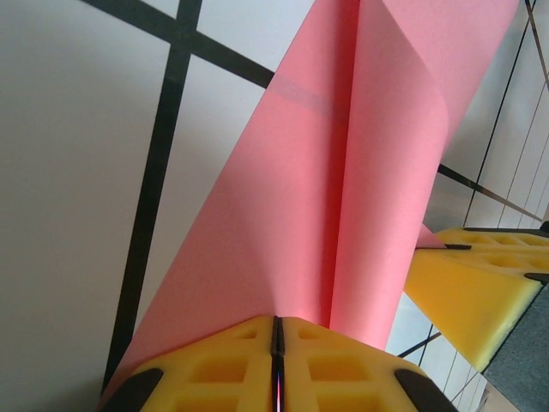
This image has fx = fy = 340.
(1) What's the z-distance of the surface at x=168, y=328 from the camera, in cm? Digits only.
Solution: 7.0
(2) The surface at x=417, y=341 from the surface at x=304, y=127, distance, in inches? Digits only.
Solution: 6.7
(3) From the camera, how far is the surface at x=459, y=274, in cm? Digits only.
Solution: 11.3
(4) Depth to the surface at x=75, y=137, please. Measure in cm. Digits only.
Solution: 5.0
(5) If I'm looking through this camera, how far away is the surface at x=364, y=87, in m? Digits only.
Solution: 0.083
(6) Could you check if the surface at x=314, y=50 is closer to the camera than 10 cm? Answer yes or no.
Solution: yes
